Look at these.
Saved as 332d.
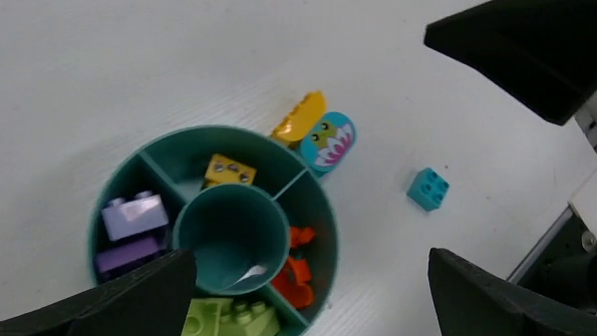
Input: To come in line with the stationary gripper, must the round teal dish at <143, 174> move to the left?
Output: no
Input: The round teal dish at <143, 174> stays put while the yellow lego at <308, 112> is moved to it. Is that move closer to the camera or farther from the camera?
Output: closer
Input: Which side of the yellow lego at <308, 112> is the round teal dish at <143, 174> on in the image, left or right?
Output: left
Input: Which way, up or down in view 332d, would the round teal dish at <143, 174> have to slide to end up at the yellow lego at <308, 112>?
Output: up
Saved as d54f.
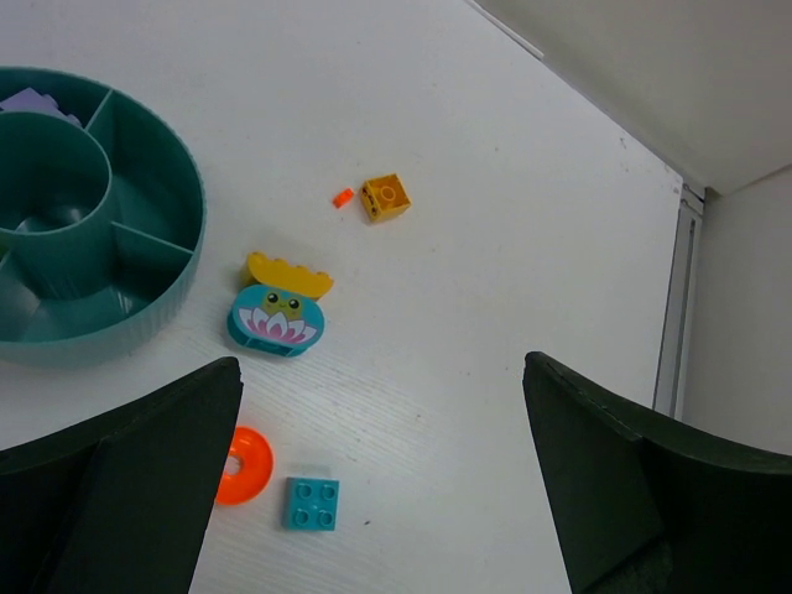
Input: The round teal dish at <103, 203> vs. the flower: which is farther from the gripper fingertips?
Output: flower
